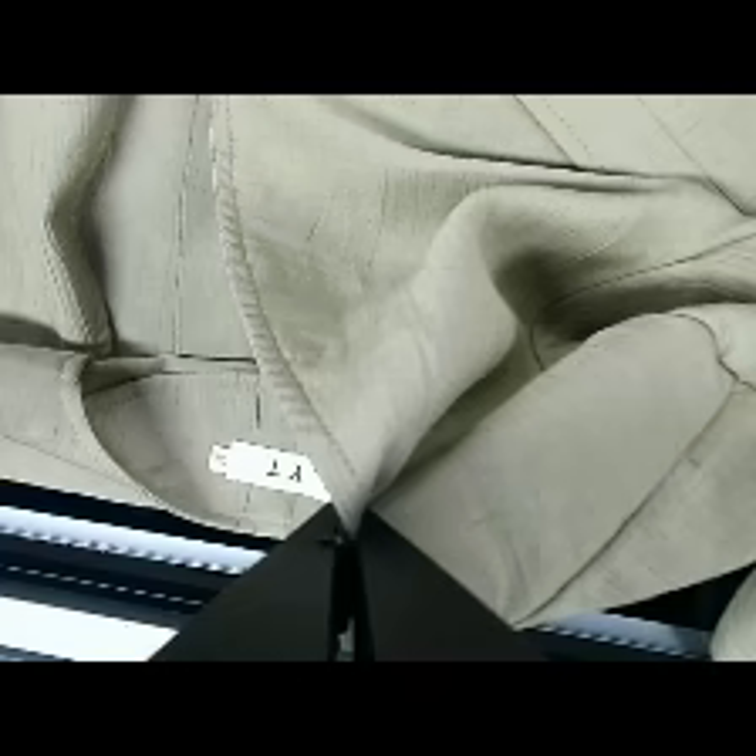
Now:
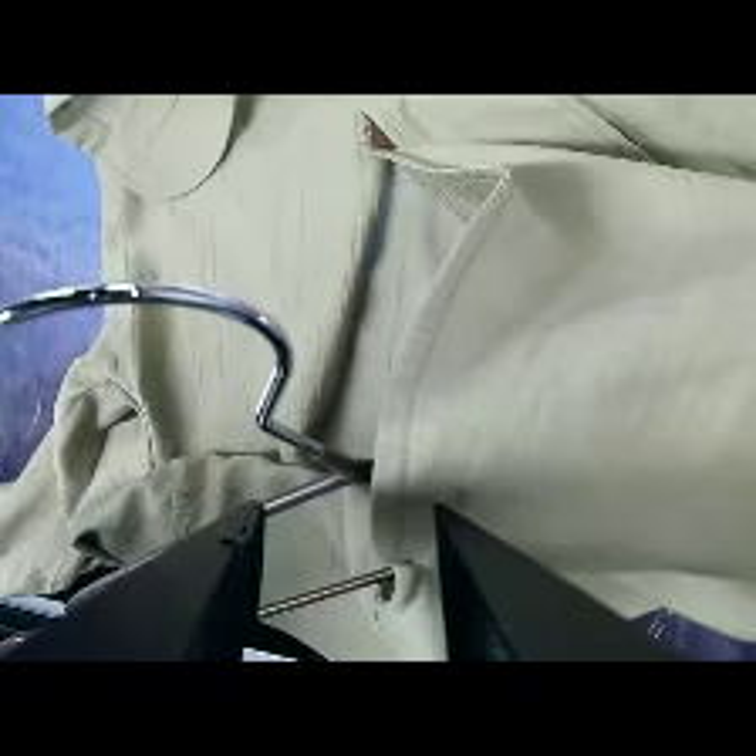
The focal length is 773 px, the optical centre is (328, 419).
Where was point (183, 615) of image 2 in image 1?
on the gripper
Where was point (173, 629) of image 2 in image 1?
on the gripper
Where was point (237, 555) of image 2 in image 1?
on the gripper
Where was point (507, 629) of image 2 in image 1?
on the gripper
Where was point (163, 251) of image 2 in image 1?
out of view
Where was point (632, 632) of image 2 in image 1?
on the gripper
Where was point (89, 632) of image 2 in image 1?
on the gripper
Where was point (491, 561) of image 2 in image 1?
on the gripper
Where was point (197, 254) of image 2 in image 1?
out of view
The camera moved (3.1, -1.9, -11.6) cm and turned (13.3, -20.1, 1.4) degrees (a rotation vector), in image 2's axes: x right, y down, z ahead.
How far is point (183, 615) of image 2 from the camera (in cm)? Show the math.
Match in image 1: it moves with the camera, so can't triangulate
Depth ≈ 13.1 cm
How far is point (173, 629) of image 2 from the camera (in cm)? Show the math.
Match in image 1: it moves with the camera, so can't triangulate
Depth ≈ 12.7 cm
